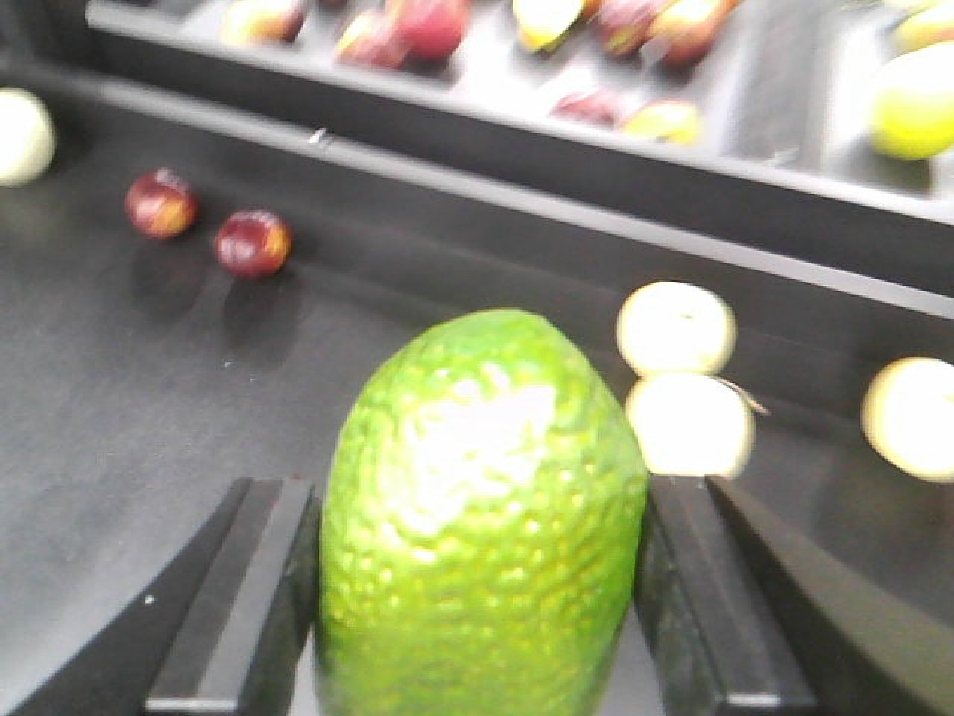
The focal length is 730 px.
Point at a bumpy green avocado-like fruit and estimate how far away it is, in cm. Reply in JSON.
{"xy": [485, 500], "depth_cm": 9.9}
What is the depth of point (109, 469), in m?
0.549
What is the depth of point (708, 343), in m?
0.567
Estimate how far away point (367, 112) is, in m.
0.781
